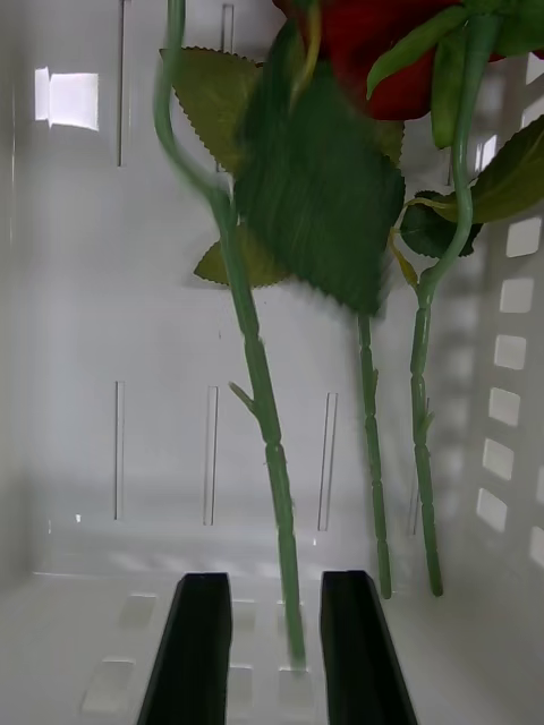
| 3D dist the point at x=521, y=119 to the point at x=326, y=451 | 17.5 centimeters. |
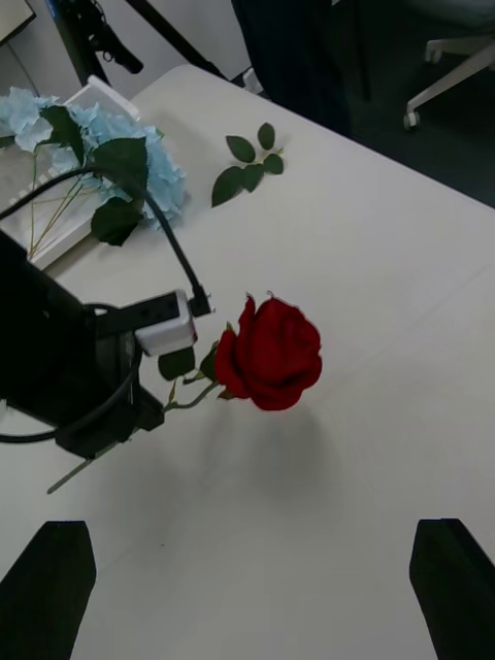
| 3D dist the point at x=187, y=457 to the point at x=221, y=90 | 72.6 centimeters. |
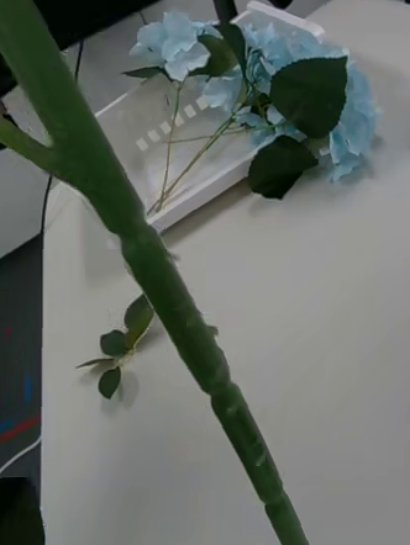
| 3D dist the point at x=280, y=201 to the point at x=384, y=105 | 19.1 centimeters. |
